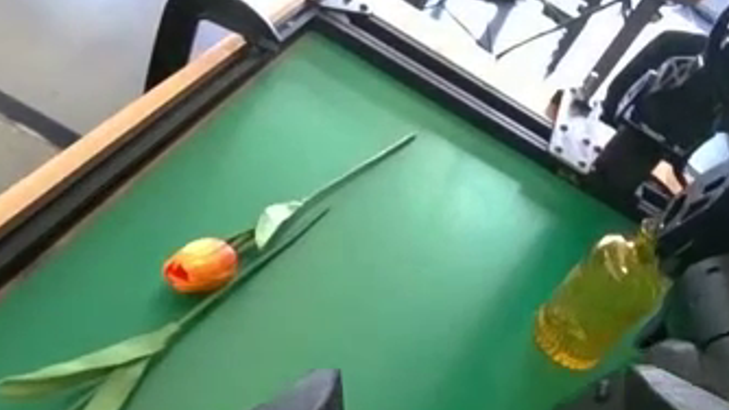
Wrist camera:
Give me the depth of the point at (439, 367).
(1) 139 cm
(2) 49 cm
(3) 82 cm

2

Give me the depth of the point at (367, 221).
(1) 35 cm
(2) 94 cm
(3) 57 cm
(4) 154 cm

3

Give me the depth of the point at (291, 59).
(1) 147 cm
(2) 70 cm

2

